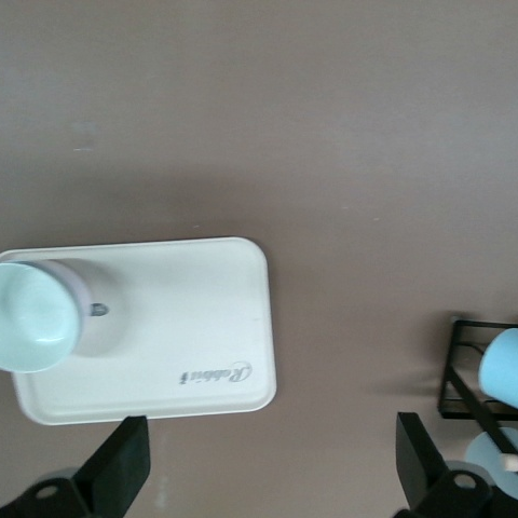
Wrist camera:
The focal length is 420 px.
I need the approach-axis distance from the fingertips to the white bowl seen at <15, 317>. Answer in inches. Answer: 11.6
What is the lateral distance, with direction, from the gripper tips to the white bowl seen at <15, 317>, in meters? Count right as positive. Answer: -0.307
